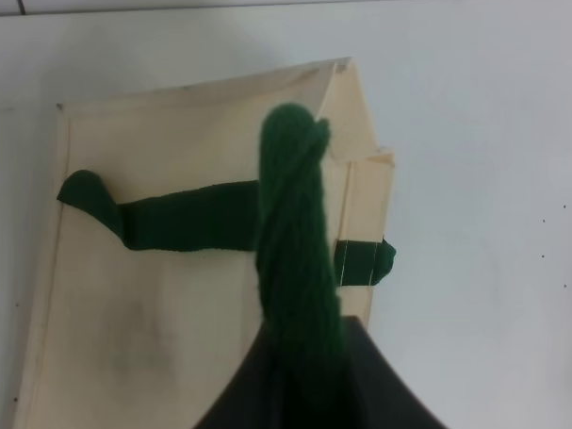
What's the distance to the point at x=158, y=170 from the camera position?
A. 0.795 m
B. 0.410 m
B.
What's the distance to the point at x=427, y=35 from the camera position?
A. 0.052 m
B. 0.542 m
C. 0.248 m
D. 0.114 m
B.
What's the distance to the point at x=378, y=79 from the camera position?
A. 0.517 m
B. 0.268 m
A.
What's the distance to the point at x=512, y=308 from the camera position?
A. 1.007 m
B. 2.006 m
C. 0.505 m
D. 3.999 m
C.
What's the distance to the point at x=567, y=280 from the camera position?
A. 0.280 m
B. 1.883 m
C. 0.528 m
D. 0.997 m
C.
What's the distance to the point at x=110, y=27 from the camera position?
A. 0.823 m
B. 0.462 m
B.
